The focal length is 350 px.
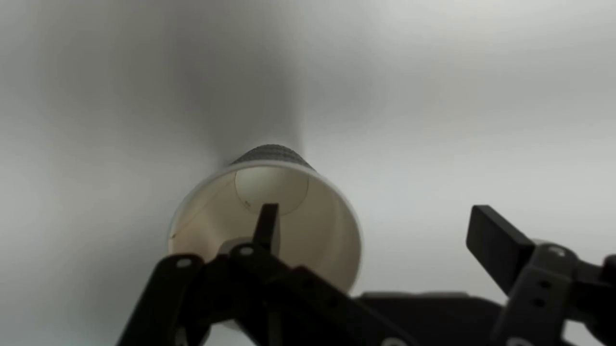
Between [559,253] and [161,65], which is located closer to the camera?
[559,253]

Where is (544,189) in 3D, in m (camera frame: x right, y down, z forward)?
(0.194, 0.012, 0.292)

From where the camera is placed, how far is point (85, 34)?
0.23 meters

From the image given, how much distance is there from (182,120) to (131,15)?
0.07 m

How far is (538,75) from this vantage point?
10.54 inches

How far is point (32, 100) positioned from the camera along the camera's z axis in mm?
238

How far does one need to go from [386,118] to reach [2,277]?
31.3cm

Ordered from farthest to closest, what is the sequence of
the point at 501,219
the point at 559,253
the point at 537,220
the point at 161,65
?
the point at 537,220
the point at 161,65
the point at 501,219
the point at 559,253

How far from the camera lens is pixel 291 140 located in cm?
26.2

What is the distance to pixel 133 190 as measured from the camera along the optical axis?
26.0cm

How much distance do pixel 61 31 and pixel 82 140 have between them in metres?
0.07

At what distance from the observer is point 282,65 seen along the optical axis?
0.814 ft

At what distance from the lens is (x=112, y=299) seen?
0.28 metres

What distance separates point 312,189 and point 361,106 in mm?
71

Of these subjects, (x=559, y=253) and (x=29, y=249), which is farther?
(x=29, y=249)

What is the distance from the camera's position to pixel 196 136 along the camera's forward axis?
0.835 ft

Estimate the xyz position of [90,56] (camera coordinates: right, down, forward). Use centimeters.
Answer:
(-14.6, -7.8, 23.5)
